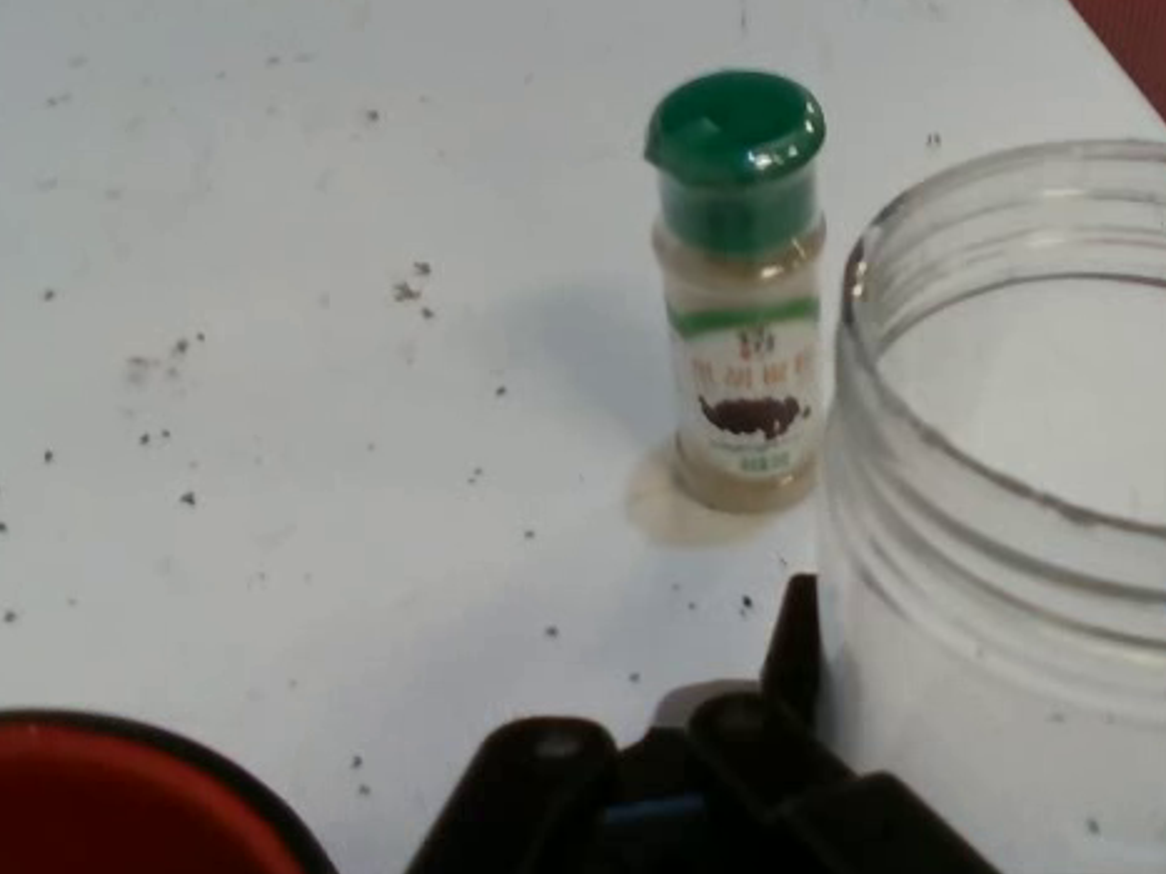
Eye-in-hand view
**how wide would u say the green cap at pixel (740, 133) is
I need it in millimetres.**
34

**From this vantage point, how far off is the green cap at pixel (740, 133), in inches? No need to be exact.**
12

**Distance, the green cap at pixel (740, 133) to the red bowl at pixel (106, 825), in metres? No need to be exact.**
0.17

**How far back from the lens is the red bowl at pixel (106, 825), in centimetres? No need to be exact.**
27

